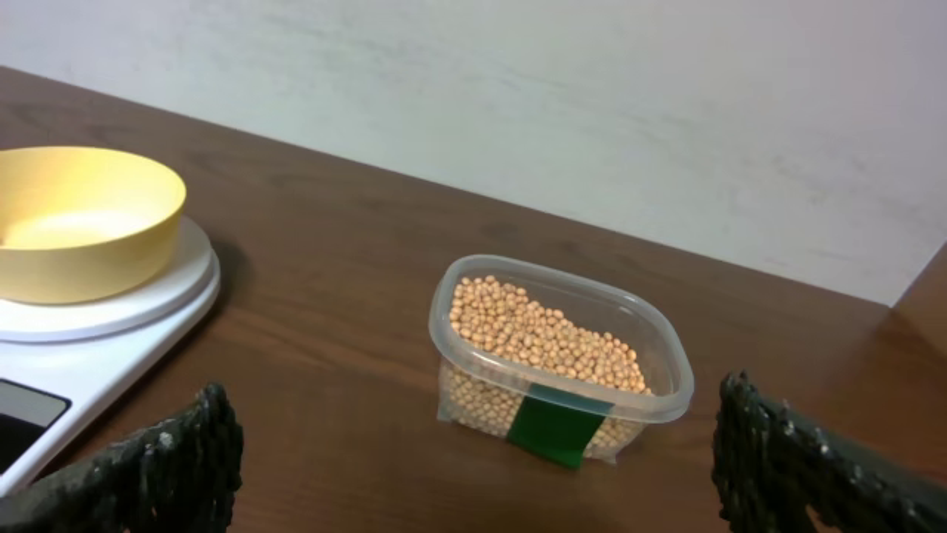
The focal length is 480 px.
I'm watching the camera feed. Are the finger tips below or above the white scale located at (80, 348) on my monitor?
In the camera image, the finger tips are below the white scale located at (80, 348).
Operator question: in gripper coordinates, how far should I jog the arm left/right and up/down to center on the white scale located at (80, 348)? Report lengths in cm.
Move 21.2 centimeters to the left and 7.8 centimeters down.
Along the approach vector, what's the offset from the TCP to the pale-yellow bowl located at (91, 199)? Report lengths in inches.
8.8 inches ahead.
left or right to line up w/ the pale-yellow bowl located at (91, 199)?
For the pale-yellow bowl located at (91, 199), it's left.
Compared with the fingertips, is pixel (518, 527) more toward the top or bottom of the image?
Pixel (518, 527) is closer to the bottom edge than the fingertips.
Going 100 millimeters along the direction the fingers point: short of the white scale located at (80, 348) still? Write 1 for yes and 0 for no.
1
